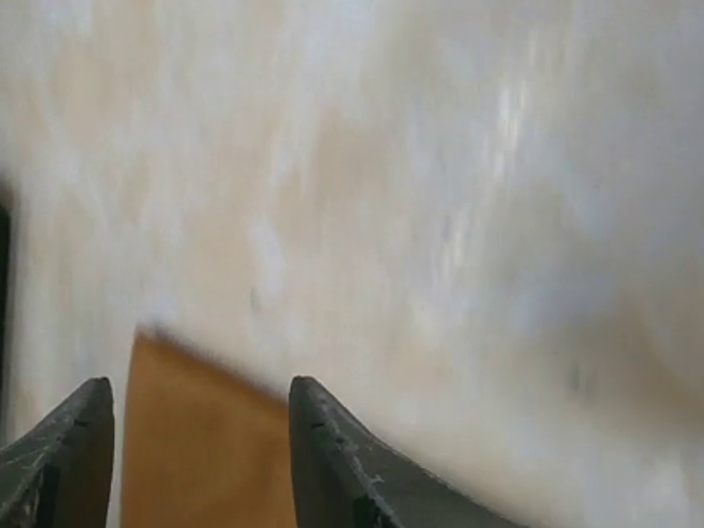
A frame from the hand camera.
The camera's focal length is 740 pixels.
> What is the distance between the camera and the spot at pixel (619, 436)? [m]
0.157 metres
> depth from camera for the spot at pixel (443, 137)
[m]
0.173 metres
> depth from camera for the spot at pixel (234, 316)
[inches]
9.2 inches
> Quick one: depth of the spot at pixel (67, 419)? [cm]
10.9 centimetres
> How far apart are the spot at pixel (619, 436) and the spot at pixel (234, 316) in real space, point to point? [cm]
11.9 centimetres
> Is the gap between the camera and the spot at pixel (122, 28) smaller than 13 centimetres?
No
